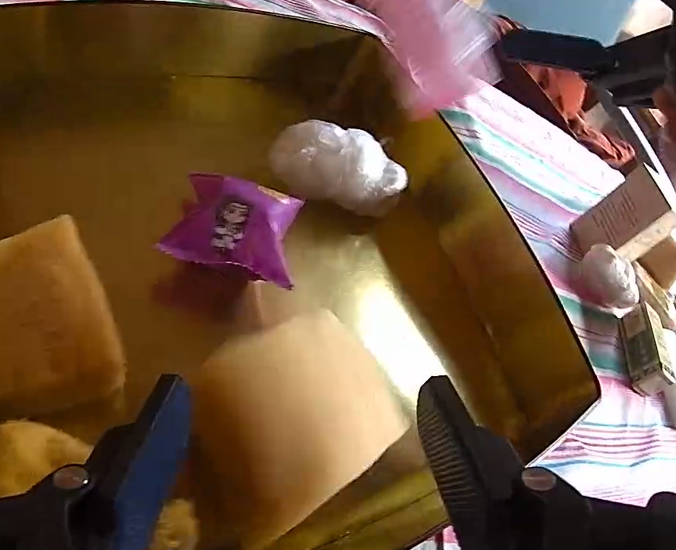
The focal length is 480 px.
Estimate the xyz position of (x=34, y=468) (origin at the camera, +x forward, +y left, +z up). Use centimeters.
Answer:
(9.6, 7.5, -5.0)

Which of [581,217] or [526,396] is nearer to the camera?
[526,396]

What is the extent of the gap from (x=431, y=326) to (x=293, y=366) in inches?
4.98

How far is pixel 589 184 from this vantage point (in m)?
0.504

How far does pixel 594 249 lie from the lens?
35.3cm

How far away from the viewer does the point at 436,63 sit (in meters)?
0.170

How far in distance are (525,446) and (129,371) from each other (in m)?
0.187

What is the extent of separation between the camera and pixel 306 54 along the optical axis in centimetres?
29.8

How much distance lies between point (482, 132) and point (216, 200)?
0.304 meters

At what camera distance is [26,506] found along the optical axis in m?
0.063

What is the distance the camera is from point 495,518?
7.4cm

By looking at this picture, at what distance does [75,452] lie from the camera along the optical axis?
111 mm

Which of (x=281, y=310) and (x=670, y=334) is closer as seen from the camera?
(x=281, y=310)

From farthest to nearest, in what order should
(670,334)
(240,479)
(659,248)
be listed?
(659,248)
(670,334)
(240,479)

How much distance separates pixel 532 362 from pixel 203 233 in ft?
0.599

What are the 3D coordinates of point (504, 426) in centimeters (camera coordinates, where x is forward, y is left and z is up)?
(24.3, -9.1, -8.3)

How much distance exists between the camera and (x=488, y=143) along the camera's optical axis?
1.349ft

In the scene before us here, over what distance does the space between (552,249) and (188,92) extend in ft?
0.976

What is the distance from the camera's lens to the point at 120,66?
0.245 m

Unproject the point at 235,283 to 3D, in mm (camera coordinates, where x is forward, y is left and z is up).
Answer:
(216, 47, -4)

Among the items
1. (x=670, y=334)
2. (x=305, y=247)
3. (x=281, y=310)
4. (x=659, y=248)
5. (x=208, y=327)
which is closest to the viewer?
(x=208, y=327)

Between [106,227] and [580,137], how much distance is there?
2.207ft

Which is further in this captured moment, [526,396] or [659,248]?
[659,248]
